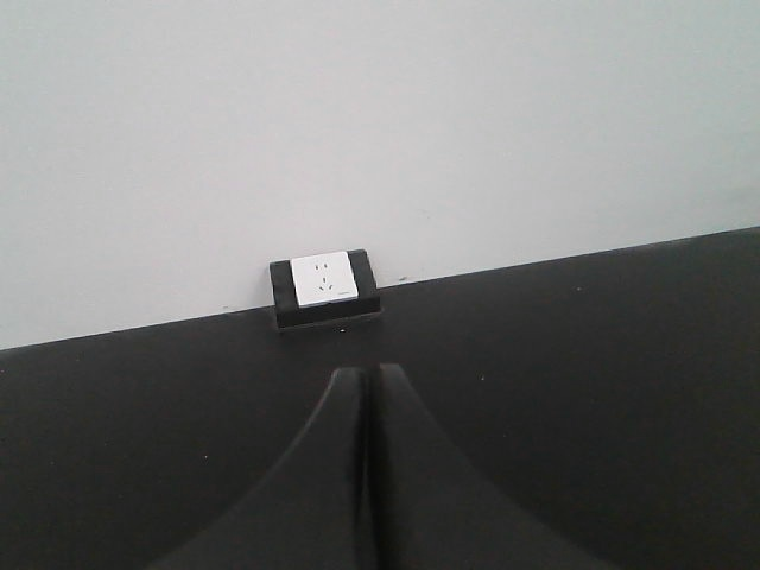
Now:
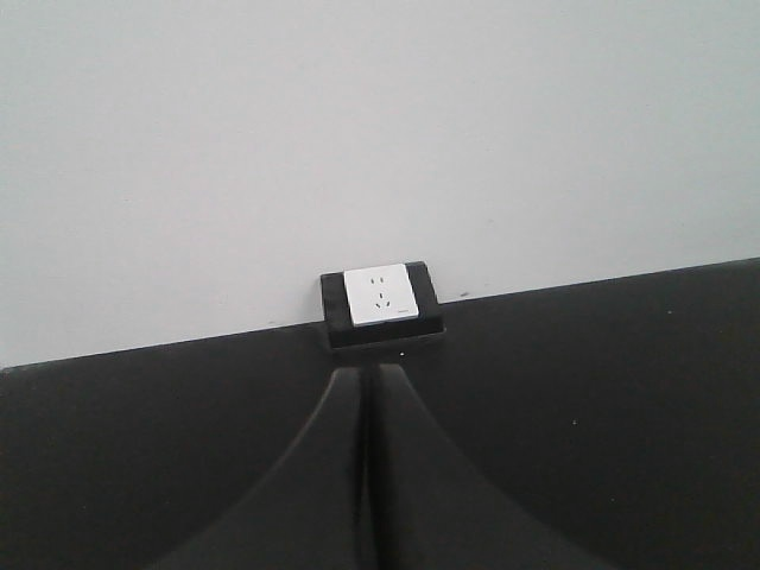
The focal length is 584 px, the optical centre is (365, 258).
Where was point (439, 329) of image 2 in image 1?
[377, 309]
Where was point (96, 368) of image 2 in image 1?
[61, 352]
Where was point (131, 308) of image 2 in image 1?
[92, 296]
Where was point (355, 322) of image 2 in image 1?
[300, 304]
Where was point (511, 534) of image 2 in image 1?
on the gripper
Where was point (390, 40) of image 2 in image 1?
[325, 50]
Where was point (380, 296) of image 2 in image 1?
[324, 280]
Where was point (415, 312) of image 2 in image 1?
[354, 294]
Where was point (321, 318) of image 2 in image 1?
[271, 303]
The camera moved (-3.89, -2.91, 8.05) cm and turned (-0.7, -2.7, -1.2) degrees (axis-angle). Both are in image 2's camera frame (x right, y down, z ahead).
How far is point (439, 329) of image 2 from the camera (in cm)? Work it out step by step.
Same point in image 1: (377, 309)
Lens distortion: small
Without the rotation = (377, 309) rotated by (0.7, 2.7, 1.2) degrees = (404, 302)
Disparity in x = 404 − 439 = -35 px
Pixels from centre = 404 − 365 = 39 px
Depth = (focal length × move right − pixels from centre × move ahead) ÷ disparity = (584 × (-3.89) − 39 × 8.05) ÷ (-35) = (-2271.76 − 313.95) ÷ (-35) = -2585.71 ÷ (-35) = 73.9 cm
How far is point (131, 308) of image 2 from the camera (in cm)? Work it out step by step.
Same point in image 1: (92, 296)
Lens distortion: small
Without the rotation = (92, 296) rotated by (0.7, 2.7, 1.2) degrees = (124, 283)
Disparity in y = 283 − 308 = -25 px
Pixels from centre = 283 − 258 = 25 px
Depth = (focal length × move down − pixels from centre × move ahead) ÷ disparity = (584 × (-2.91) − 25 × 8.05) ÷ (-25) = (-1699.44 − 201.25) ÷ (-25) = -1900.69 ÷ (-25) = 76.0 cm
